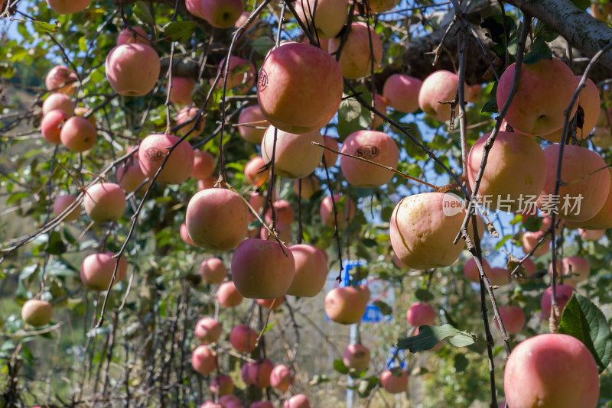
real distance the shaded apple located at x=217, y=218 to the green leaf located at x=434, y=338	29.4 centimetres.
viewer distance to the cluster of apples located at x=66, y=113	139.1 centimetres.
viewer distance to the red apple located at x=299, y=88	69.6 centimetres.
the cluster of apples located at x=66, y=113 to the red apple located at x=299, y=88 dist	83.5 centimetres.
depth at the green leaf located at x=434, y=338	69.7 centimetres.
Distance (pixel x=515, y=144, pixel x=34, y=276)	129.7 centimetres.
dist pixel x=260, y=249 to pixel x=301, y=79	23.0 centimetres.
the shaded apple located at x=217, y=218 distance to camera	84.3 centimetres.
